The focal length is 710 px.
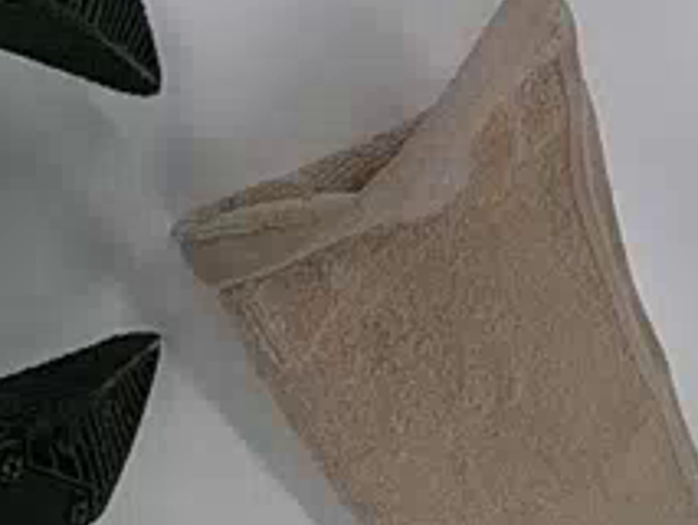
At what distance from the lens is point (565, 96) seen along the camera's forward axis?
0.285 meters

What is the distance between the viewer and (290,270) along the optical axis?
0.756ft

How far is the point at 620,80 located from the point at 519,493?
19.4 centimetres

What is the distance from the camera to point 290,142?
234 mm

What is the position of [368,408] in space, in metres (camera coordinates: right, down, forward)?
(0.008, 0.051, 0.252)

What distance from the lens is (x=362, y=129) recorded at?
249 millimetres

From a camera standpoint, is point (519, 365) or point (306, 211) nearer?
point (306, 211)

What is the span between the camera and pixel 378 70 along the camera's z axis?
0.250m

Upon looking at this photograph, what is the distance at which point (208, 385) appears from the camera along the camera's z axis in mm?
230

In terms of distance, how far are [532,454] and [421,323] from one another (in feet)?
0.284

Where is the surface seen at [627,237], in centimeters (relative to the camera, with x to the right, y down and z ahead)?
(13.7, -1.2, 33.8)

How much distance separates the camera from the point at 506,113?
10.58 inches

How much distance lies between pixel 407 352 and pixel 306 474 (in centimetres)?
5.4

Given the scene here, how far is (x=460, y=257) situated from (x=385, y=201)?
0.154ft

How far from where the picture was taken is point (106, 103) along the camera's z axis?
0.665ft

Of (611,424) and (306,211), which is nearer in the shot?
(306,211)

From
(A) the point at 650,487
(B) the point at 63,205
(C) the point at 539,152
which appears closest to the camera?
(B) the point at 63,205

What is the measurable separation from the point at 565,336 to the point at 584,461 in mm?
61

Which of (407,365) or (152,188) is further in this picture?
(407,365)

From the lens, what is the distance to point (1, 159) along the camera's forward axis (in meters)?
0.191

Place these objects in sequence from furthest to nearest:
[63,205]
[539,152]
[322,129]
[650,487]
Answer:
[650,487] → [539,152] → [322,129] → [63,205]

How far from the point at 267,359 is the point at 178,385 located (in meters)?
0.028

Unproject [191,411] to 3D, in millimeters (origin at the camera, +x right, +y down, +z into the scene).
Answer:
(-48, 46, 228)
